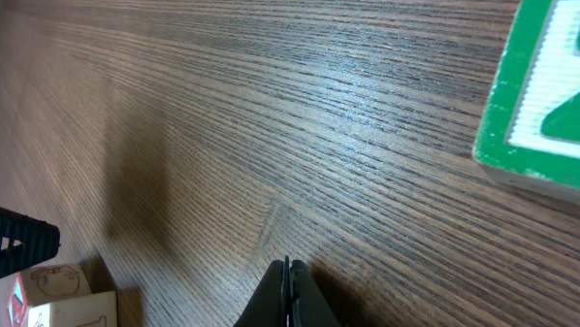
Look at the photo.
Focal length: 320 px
farther item, pixel (288, 79) vs pixel (393, 260):
pixel (288, 79)
depth of pixel (99, 260):
0.178 meters
closer to camera (pixel (370, 107) vs pixel (495, 206)):
pixel (495, 206)
pixel (522, 232) vs pixel (382, 60) nearer:
pixel (522, 232)
range pixel (370, 107) to pixel (99, 260):
0.173 meters
real distance pixel (288, 79) to pixel (393, 260):
0.068 meters
dist pixel (522, 232) to pixel (495, 206):
0.007 meters
